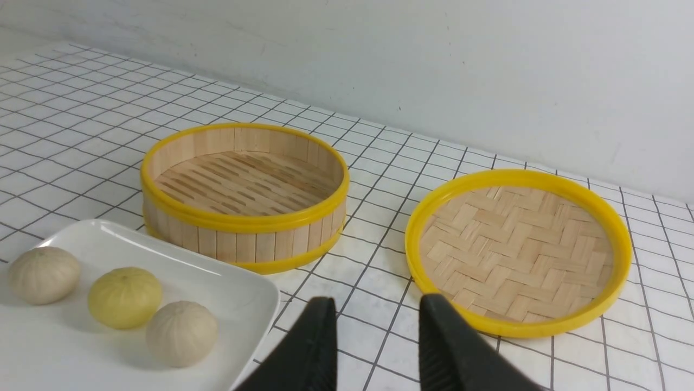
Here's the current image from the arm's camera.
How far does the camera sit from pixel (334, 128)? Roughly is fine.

83 cm, roughly.

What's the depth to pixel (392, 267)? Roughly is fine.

The depth is 53 cm.

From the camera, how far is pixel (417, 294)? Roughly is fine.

About 50 cm from the camera.

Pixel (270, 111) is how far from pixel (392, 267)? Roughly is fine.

approx 44 cm

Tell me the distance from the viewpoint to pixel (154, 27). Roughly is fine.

Its depth is about 96 cm.

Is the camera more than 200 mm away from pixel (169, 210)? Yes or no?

yes

